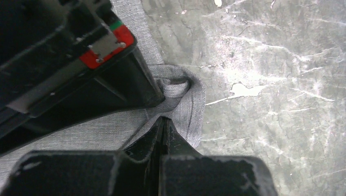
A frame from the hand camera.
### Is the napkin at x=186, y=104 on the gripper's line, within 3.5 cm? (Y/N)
Y

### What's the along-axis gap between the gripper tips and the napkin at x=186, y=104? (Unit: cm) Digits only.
1.6

